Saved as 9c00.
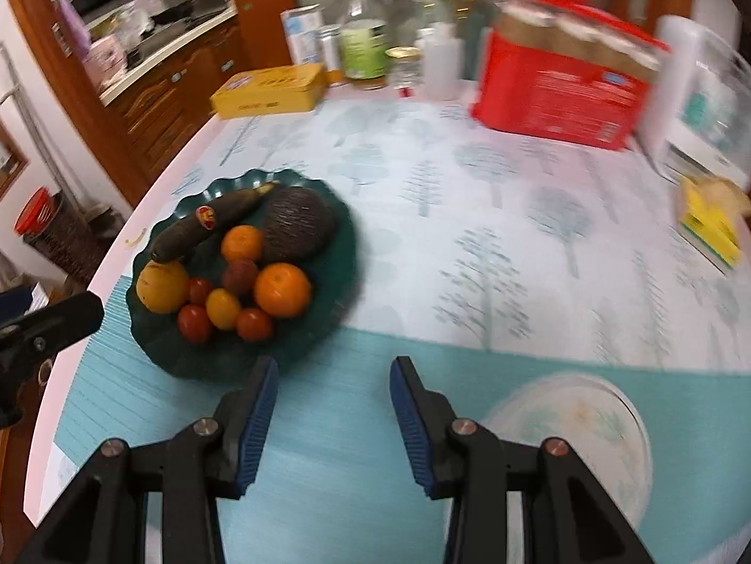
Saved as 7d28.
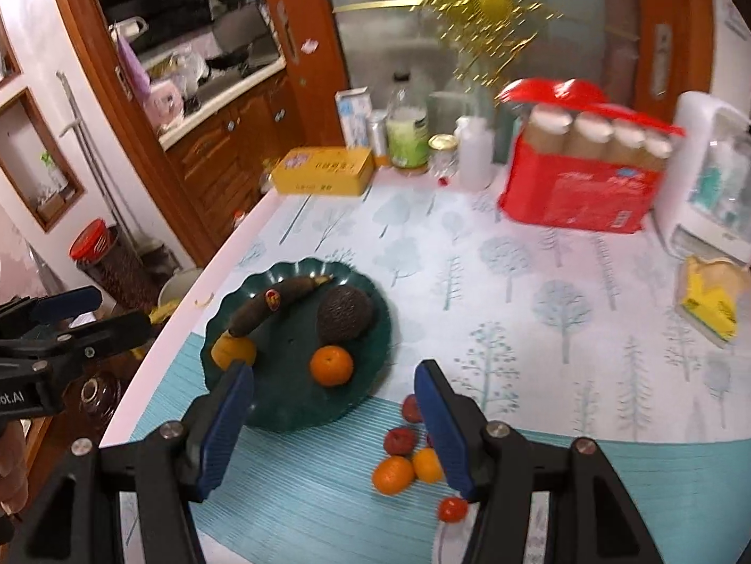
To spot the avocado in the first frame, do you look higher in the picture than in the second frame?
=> Yes.
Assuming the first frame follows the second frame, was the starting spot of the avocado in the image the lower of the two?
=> Yes.
